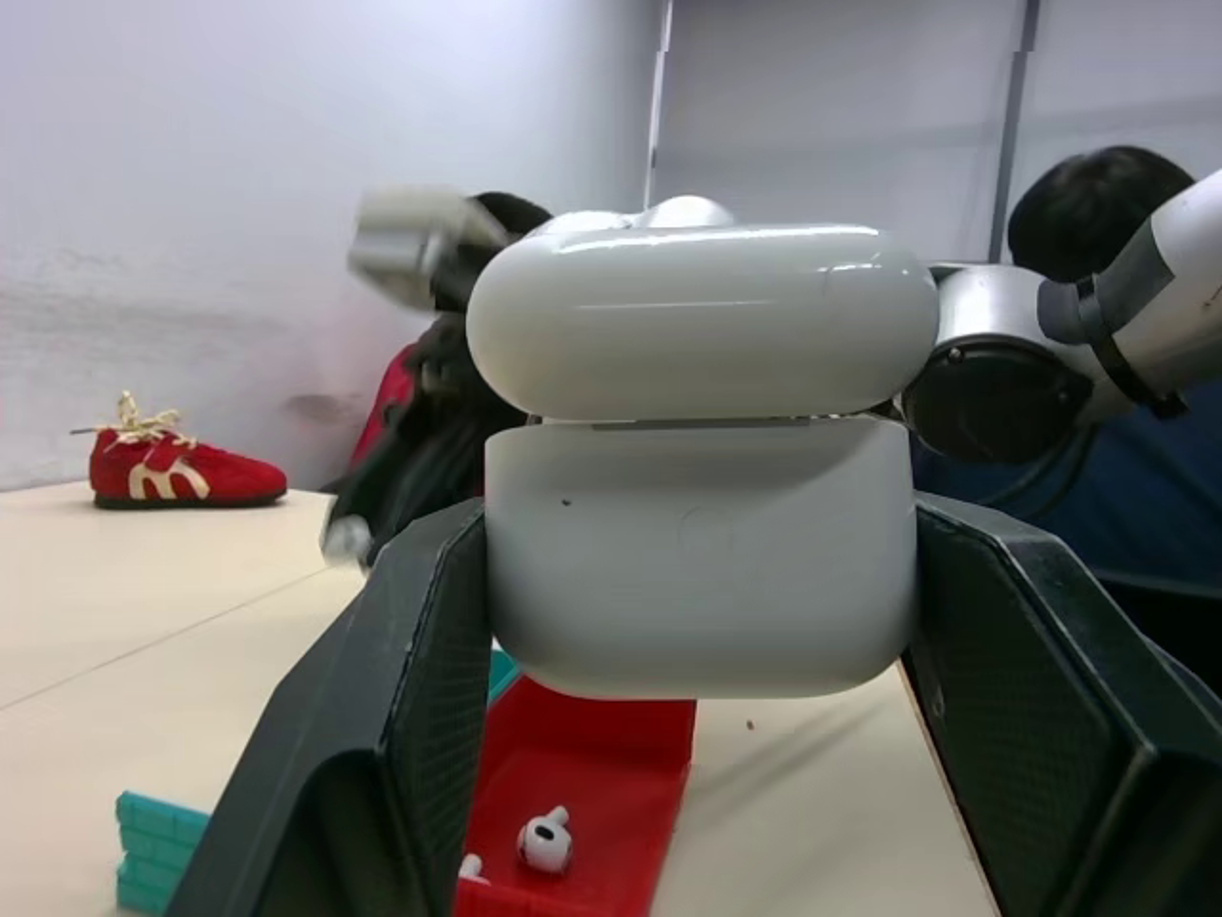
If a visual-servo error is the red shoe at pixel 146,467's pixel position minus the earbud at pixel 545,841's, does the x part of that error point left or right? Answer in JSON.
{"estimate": "left"}
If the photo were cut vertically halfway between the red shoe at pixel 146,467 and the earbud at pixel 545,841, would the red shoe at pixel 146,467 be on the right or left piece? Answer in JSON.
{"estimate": "left"}
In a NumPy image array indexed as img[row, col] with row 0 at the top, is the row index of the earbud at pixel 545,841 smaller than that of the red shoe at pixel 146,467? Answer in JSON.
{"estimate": "no"}
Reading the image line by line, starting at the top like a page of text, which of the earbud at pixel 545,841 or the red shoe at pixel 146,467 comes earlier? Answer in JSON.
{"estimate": "the red shoe"}
